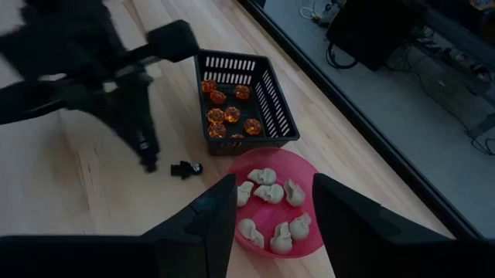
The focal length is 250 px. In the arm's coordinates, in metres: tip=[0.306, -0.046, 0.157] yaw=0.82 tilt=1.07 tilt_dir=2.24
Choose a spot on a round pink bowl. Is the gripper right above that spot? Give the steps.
Round pink bowl: pixel (310, 239)
Going straight down, the gripper lands at: (214, 270)
Offset right in the image ≈ 0.094 m
Offset up in the image ≈ 0.031 m
Image right, in the arm's axes = (cos(yaw), sin(yaw)) = (cos(0.82), sin(0.82)) = (0.682, 0.731)
Image up, in the arm's axes = (-sin(yaw), cos(yaw)) = (-0.731, 0.682)
Move = offset right · image right + offset up · image up = 0.094 · (0.682, 0.731) + 0.031 · (-0.731, 0.682) = (0.041, 0.090) m
New position = tip + move = (0.306, -0.046) + (0.041, 0.090) = (0.347, 0.044) m
Distance to move = √(0.041² + 0.090²) = 0.099 m
Lined up (within 0.02 m)? 0.099 ≥ 0.02, so no
